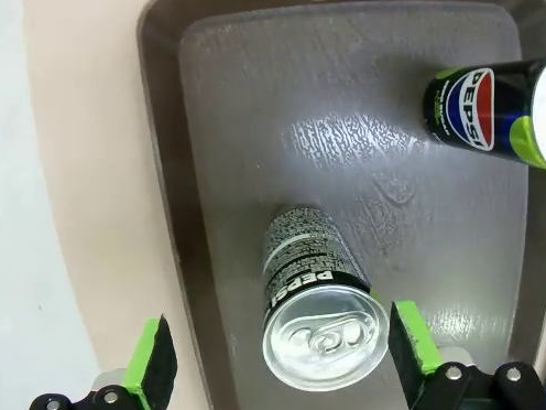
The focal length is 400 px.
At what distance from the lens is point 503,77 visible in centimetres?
15.6

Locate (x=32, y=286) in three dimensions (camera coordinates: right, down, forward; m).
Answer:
(-0.185, 0.062, 0.264)

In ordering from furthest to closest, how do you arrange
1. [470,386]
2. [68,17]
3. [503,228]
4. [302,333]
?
[503,228] → [68,17] → [302,333] → [470,386]

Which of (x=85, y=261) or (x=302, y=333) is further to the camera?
(x=85, y=261)

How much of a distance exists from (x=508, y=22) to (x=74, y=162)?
324 millimetres

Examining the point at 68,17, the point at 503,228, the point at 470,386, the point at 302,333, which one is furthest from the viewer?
the point at 503,228

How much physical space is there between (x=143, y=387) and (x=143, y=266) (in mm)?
177

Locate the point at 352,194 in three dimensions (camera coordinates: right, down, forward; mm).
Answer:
(53, -7, 259)

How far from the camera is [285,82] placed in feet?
0.782

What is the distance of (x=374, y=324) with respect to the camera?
15.1cm

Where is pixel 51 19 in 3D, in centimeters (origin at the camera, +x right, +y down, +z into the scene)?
(-14.6, -12.5, 21.6)

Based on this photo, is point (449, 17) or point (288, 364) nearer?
point (288, 364)

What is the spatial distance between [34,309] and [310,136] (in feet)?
0.814

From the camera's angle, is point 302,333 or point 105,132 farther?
point 105,132

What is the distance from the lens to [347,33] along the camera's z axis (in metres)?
0.233

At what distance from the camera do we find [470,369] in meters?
0.091

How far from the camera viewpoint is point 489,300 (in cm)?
29.1

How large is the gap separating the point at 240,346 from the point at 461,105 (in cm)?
22.2

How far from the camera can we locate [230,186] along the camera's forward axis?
9.94 inches

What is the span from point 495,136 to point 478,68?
0.044 metres

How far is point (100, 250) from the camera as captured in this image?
0.853 ft

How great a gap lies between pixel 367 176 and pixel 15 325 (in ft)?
0.986

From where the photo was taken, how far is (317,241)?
0.623ft
